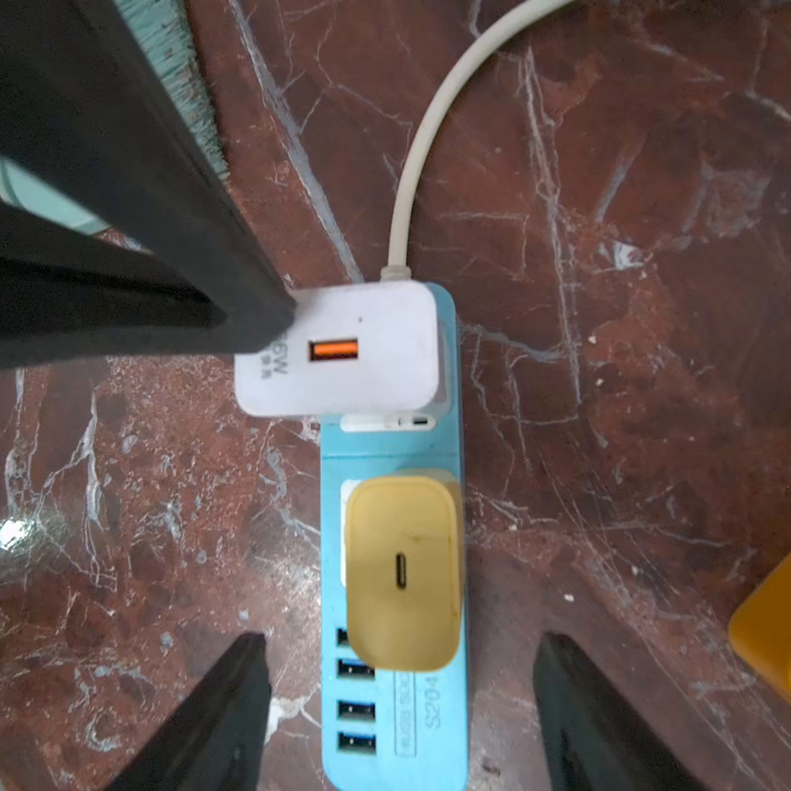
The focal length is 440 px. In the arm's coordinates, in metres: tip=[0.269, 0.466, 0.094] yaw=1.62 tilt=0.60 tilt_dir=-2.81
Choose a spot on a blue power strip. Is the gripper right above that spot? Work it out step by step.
Blue power strip: at (395, 718)
Spot straight below the gripper: (411, 633)
Gap right in the picture ≈ -0.013 m
Gap up in the picture ≈ -0.040 m
Picture right, in the arm's axes = (cos(yaw), sin(yaw)) = (cos(1.62), sin(1.62)) = (-0.049, 0.999)
Picture up, in the arm's axes = (-sin(yaw), cos(yaw)) = (-0.999, -0.049)
Move = gap right × picture right + gap up × picture up = -0.013 × (-0.049, 0.999) + (-0.040) × (-0.999, -0.049) = (0.041, -0.011) m
Goal = tip + move = (0.269, 0.466) + (0.041, -0.011) = (0.310, 0.455) m
Distance to move = √(0.041² + (-0.011)²) = 0.042 m
Lined up (within 0.02 m)? 0.042 ≥ 0.02, so no
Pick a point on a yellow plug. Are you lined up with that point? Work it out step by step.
Yellow plug: at (404, 512)
Spot straight below the gripper: (411, 633)
Gap right in the picture ≈ -0.003 m
Gap up in the picture ≈ 0.026 m
Picture right, in the arm's axes = (cos(yaw), sin(yaw)) = (cos(1.62), sin(1.62)) = (-0.049, 0.999)
Picture up, in the arm's axes = (-sin(yaw), cos(yaw)) = (-0.999, -0.049)
Move = gap right × picture right + gap up × picture up = -0.003 × (-0.049, 0.999) + 0.026 × (-0.999, -0.049) = (-0.026, -0.004) m
Goal = tip + move = (0.269, 0.466) + (-0.026, -0.004) = (0.243, 0.462) m
Distance to move = √((-0.026)² + (-0.004)²) = 0.026 m
Lined up (within 0.02 m)? 0.026 ≥ 0.02, so no
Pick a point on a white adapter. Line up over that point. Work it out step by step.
White adapter: at (356, 355)
Spot straight below the gripper: (411, 633)
Gap right in the picture ≈ -0.012 m
Gap up in the picture ≈ 0.061 m
Picture right, in the arm's axes = (cos(yaw), sin(yaw)) = (cos(1.62), sin(1.62)) = (-0.049, 0.999)
Picture up, in the arm's axes = (-sin(yaw), cos(yaw)) = (-0.999, -0.049)
Move = gap right × picture right + gap up × picture up = -0.012 × (-0.049, 0.999) + 0.061 × (-0.999, -0.049) = (-0.060, -0.015) m
Goal = tip + move = (0.269, 0.466) + (-0.060, -0.015) = (0.209, 0.451) m
Distance to move = √((-0.060)² + (-0.015)²) = 0.062 m
Already lined up (within 0.02 m)? 0.062 ≥ 0.02, so no
